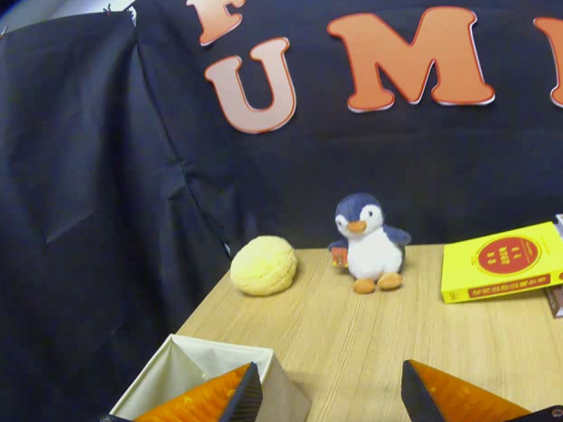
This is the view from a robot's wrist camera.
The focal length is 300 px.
<question>What's the depth to the yellow bun-shaped plush at (264, 265)? Roughly is fine. Don't use digits.</question>
<answer>sixty-eight centimetres</answer>
<question>How far does the camera sit from the beige fabric storage box at (192, 362)? Roughly is fine. Don't use digits.</question>
<answer>thirty-nine centimetres</answer>
<question>Distance, the yellow bun-shaped plush at (264, 265) to point (417, 353)? Roughly is fine. Don't use digits.</question>
<answer>forty centimetres</answer>
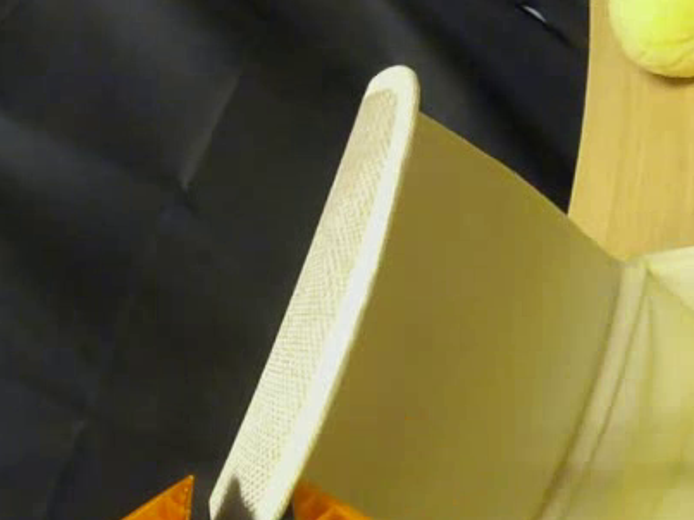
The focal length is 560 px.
<question>What's the depth to point (116, 62)? Roughly is fine. Don't use digits.</question>
<answer>sixty-eight centimetres</answer>
<question>How far does the camera sit from point (123, 290)? Roughly is fine. Don't use digits.</question>
<answer>sixty-six centimetres</answer>
<question>Distance, point (543, 28) to point (116, 62)? Roughly is fine. Don't use digits.</question>
<answer>seventy-eight centimetres</answer>
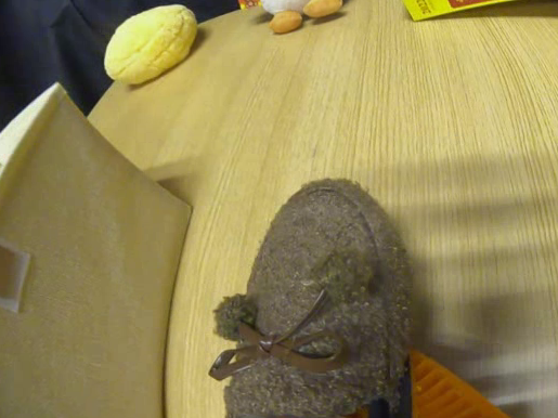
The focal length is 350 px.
<question>What's the depth to point (202, 317)? Roughly is fine. Don't use digits.</question>
<answer>twenty-seven centimetres</answer>
<question>How far does the camera sit from the yellow bun at (151, 42)? Roughly is fine. Don't use digits.</question>
<answer>forty-nine centimetres</answer>
<question>Distance, the yellow bun at (151, 42) to point (350, 177)? Roughly is fine. Don't use digits.</question>
<answer>forty-four centimetres</answer>
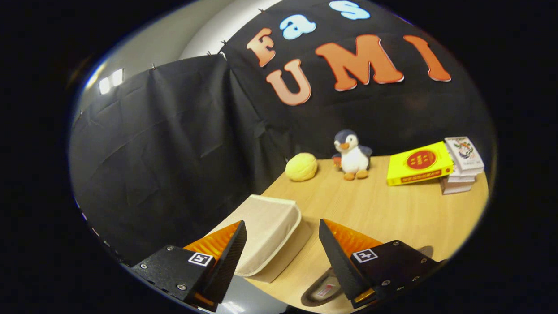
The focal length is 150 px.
<question>What's the depth to the plush penguin at (352, 155)? Roughly is fine. Don't use digits.</question>
<answer>fifty-eight centimetres</answer>
<question>How far does the camera sit from the wooden table at (392, 210)? Roughly is fine. Don't use digits.</question>
<answer>thirty-three centimetres</answer>
<question>Distance, point (272, 256) to the wooden table at (392, 210)? Roughly is fine. Don't use digits.</question>
<answer>thirty-nine centimetres</answer>
